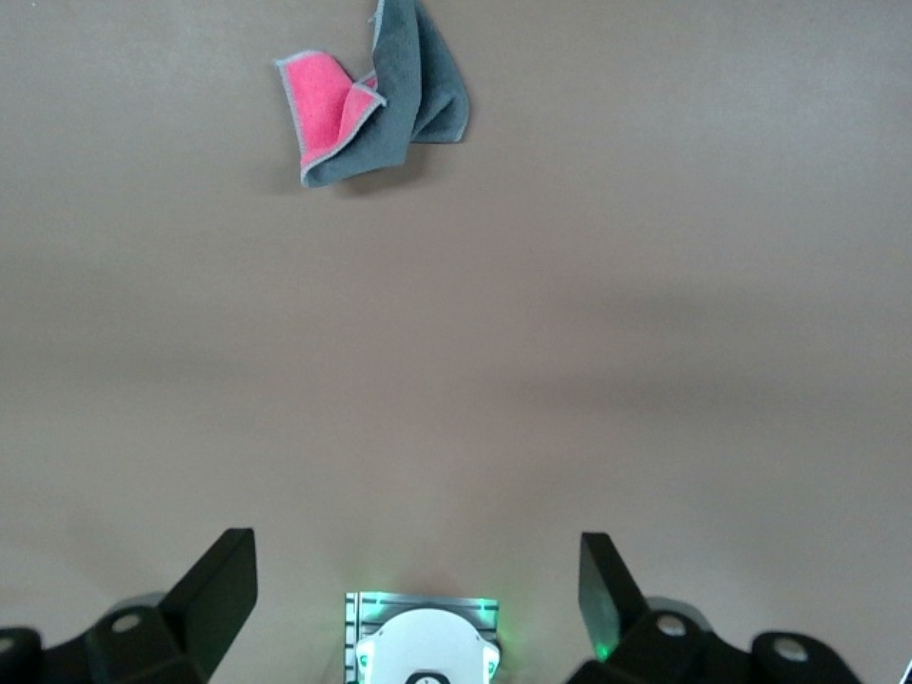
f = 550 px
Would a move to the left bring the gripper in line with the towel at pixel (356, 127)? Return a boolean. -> True
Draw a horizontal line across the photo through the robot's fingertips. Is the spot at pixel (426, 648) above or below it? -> Below
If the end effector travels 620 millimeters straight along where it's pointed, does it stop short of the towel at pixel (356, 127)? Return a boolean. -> False
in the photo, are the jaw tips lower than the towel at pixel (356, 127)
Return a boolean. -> True
